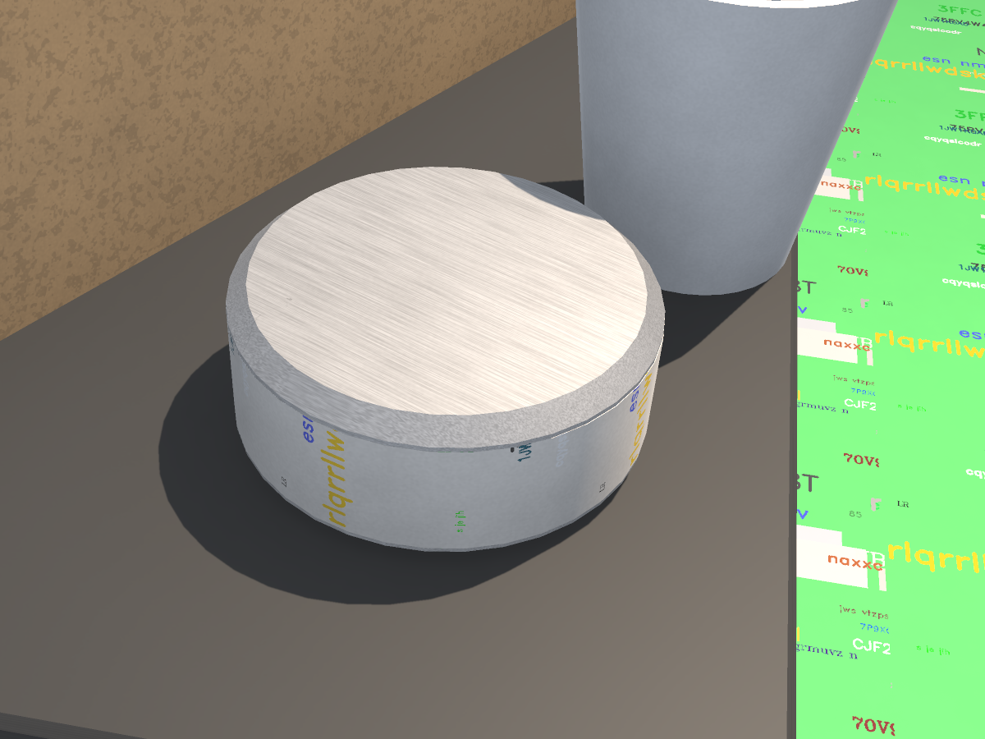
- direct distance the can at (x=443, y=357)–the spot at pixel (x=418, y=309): 1.4 cm
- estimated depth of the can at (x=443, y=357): 25.3 cm
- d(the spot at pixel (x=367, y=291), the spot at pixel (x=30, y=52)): 8.2 cm
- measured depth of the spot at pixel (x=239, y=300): 26.4 cm
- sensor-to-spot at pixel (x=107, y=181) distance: 30.5 cm
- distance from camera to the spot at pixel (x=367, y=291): 26.6 cm
